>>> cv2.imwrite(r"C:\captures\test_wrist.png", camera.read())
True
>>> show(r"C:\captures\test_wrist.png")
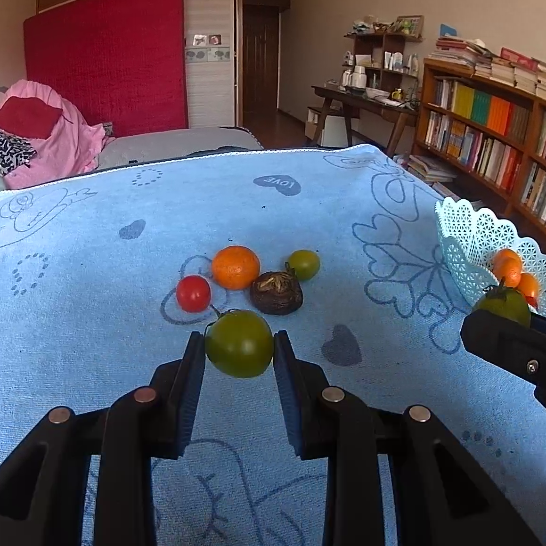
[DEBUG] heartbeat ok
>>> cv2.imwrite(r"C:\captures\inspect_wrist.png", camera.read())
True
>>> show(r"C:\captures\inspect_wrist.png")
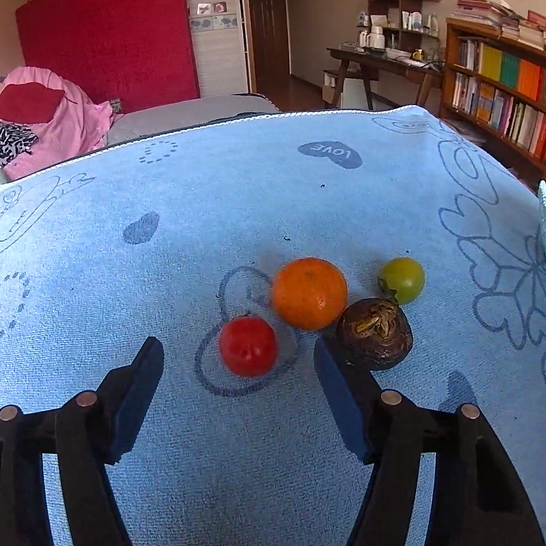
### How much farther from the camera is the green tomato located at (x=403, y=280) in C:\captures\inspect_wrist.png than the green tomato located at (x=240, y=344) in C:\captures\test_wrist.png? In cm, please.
3.1 cm

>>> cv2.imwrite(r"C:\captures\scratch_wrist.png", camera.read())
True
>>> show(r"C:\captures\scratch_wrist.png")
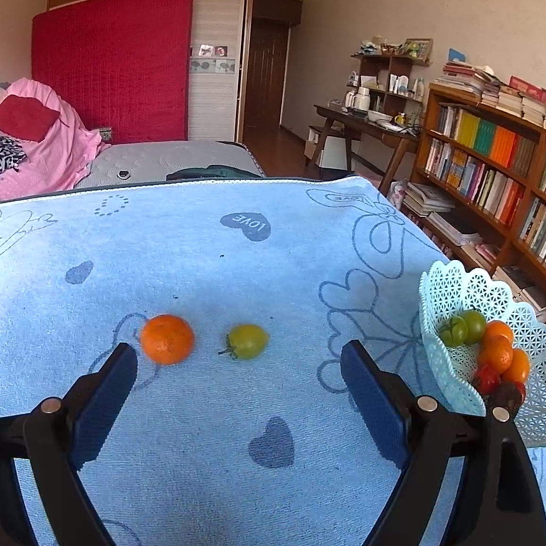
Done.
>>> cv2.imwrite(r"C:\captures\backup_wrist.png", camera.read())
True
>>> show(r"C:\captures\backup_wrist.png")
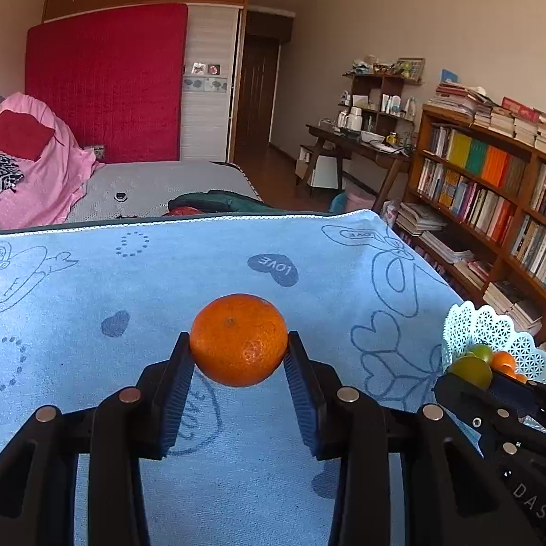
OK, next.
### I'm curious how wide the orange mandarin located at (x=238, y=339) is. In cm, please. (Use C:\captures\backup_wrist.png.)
Around 3.7 cm

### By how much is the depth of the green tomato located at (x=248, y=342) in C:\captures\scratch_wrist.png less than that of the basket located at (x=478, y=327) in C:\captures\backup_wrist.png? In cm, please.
5.5 cm

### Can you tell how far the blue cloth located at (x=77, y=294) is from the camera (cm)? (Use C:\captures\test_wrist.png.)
Around 23.3 cm

